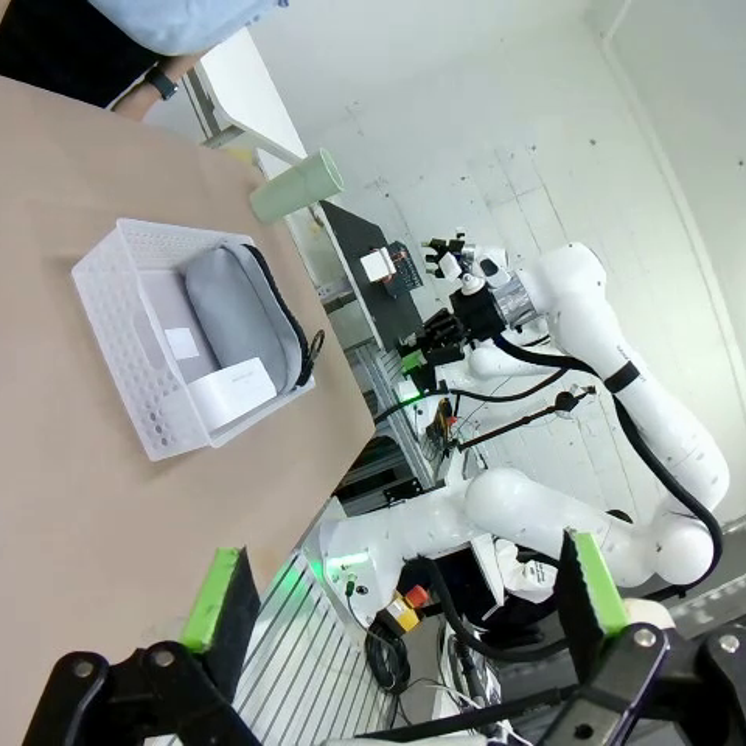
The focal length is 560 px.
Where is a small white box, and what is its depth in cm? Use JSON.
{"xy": [241, 390], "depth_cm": 53.6}
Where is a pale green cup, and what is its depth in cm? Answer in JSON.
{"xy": [299, 187], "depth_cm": 96.3}
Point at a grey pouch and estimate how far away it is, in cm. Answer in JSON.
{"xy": [237, 308], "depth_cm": 63.9}
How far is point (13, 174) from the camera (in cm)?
41.8
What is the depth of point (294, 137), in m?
1.455
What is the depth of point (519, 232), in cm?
324.3
